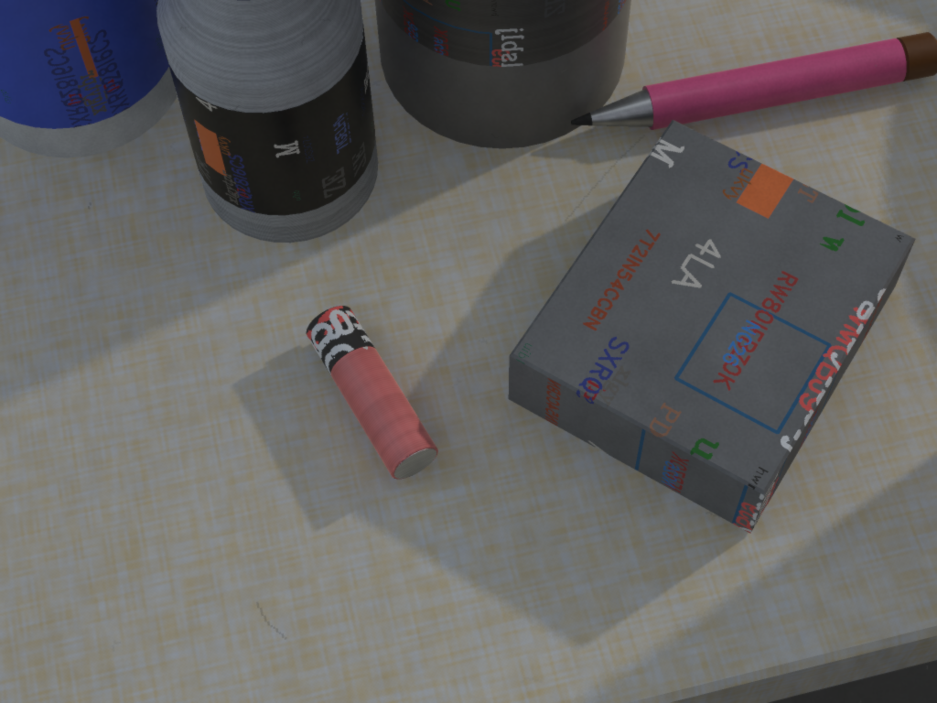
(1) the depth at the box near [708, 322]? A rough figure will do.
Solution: 440 millimetres
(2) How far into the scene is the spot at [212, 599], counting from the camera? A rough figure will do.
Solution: 436 millimetres
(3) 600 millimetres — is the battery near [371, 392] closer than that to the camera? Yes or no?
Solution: yes
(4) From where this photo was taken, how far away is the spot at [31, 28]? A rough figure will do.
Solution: 447 millimetres
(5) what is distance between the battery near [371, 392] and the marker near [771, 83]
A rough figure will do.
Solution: 154 millimetres
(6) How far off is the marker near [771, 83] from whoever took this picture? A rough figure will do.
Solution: 495 millimetres
